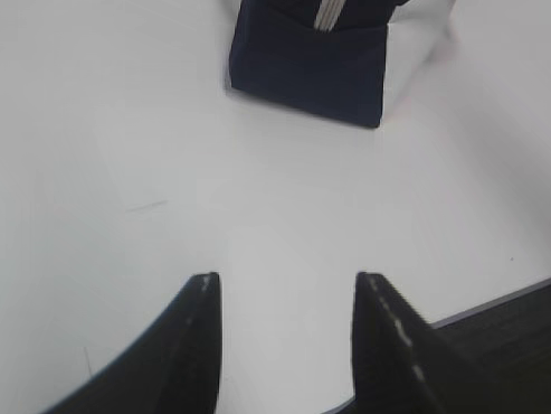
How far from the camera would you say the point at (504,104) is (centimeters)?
~52.3 centimeters
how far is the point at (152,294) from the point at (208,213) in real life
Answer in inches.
~3.2 inches
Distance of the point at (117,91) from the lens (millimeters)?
~529 millimeters
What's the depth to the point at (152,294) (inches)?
~16.3 inches
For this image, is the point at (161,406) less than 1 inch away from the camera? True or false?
False
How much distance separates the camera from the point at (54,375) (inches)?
~15.1 inches
